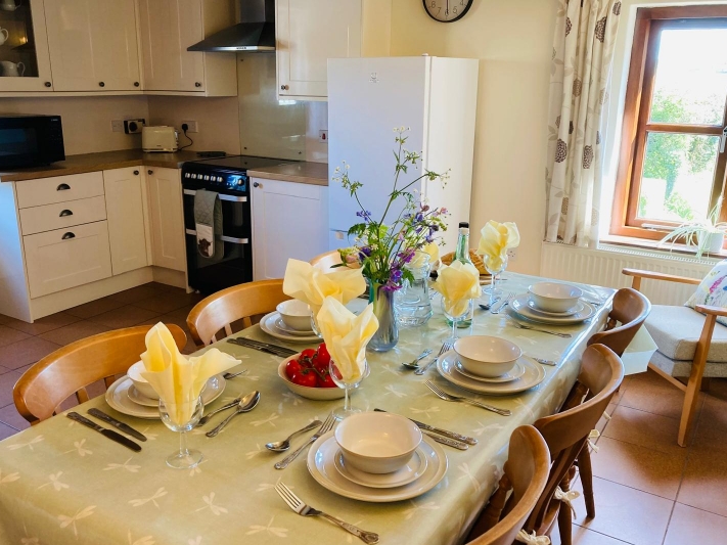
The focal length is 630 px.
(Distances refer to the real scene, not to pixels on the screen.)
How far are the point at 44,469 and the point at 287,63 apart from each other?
3235mm

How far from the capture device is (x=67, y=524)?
3.48 feet

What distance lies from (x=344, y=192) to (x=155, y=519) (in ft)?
8.88

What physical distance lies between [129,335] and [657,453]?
2.18 m

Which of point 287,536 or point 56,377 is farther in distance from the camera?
point 56,377

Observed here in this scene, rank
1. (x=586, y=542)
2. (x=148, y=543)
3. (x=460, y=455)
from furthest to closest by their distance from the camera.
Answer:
(x=586, y=542), (x=460, y=455), (x=148, y=543)

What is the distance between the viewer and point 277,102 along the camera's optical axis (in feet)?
14.7

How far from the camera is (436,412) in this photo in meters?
1.40

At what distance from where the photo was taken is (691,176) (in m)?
3.56

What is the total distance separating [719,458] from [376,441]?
6.71 feet

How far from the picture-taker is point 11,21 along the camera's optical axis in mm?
3802

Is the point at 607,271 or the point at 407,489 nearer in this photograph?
the point at 407,489

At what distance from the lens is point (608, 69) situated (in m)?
3.31

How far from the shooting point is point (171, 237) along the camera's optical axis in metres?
4.52

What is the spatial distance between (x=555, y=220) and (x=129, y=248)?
9.51 ft

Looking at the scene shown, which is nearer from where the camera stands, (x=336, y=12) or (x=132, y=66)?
(x=336, y=12)

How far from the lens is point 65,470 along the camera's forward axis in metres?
1.17

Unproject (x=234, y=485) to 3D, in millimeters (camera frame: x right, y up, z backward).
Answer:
(-231, -381, -1133)

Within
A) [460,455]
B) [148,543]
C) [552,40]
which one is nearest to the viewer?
[148,543]

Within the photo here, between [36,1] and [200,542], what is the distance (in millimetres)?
3962

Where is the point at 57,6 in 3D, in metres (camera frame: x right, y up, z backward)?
(-1.93, 1.68, -3.99)

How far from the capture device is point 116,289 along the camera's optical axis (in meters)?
4.56

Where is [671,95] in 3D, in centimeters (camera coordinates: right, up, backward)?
(171, 98, -353)
